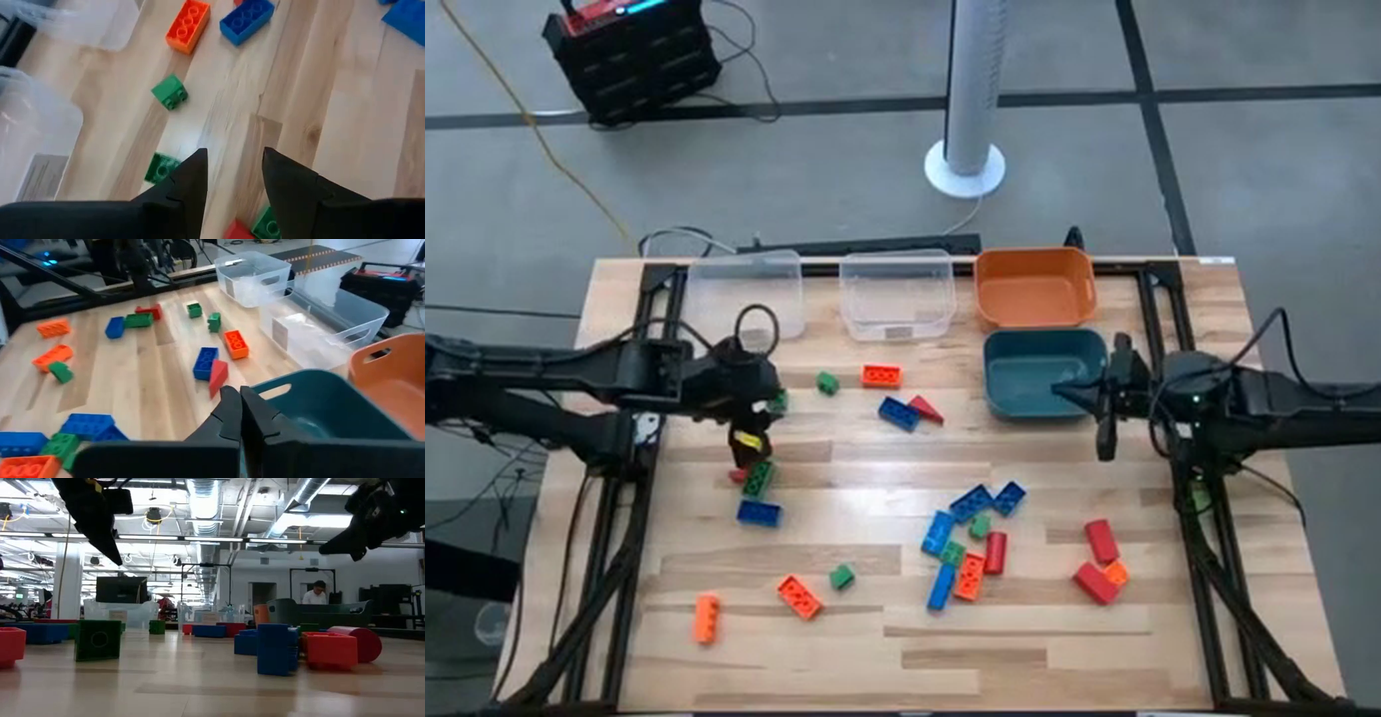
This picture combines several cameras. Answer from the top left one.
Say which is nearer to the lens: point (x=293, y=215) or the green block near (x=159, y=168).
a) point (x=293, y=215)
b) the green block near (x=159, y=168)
a) point (x=293, y=215)
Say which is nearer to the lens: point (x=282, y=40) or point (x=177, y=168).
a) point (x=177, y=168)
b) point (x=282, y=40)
a) point (x=177, y=168)
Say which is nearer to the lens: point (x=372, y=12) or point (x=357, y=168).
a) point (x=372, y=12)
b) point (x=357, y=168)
b) point (x=357, y=168)
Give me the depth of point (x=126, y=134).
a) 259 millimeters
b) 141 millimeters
a) 259 millimeters
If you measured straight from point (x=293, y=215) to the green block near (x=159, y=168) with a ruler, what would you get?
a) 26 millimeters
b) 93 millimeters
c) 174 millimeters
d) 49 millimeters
c) 174 millimeters
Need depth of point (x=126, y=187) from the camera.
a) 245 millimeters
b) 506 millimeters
a) 245 millimeters
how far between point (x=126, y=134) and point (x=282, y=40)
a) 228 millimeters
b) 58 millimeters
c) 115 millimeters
a) 228 millimeters
